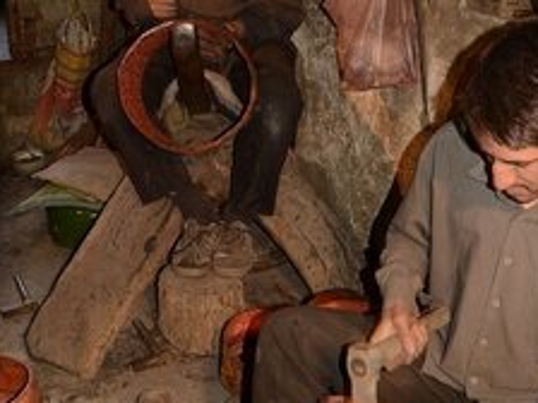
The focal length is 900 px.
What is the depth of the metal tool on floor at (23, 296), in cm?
497.3
